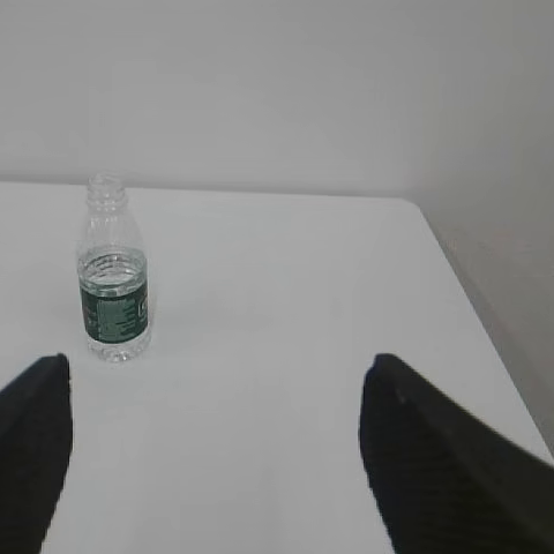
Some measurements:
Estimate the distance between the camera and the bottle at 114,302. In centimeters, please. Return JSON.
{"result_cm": 47.5}
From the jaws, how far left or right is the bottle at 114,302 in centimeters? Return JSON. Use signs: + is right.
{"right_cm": -7.8}
